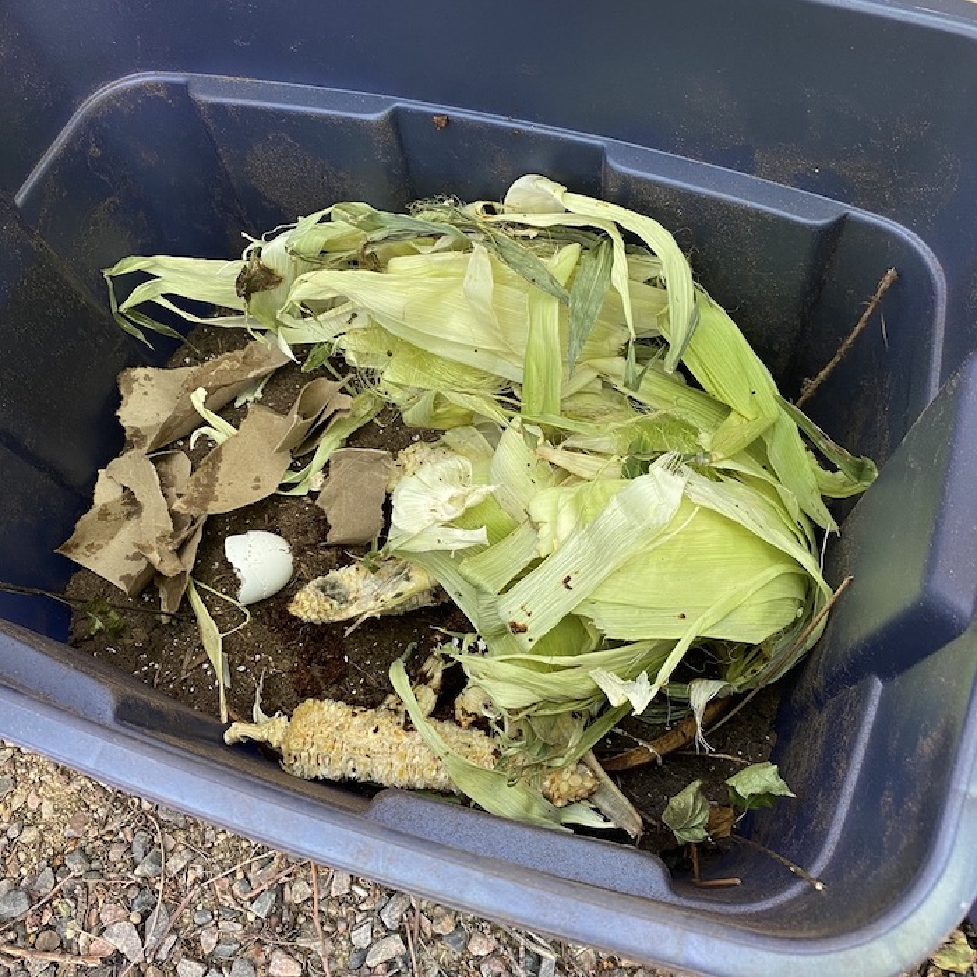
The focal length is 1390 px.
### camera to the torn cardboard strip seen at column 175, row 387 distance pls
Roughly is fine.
85 cm

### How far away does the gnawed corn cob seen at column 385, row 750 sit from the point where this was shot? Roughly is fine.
70 cm

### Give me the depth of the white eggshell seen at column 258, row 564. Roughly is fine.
77 cm

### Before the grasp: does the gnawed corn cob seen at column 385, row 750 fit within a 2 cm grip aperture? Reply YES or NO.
NO

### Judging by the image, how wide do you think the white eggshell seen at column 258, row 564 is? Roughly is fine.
4 cm

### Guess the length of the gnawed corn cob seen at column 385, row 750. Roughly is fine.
19 cm

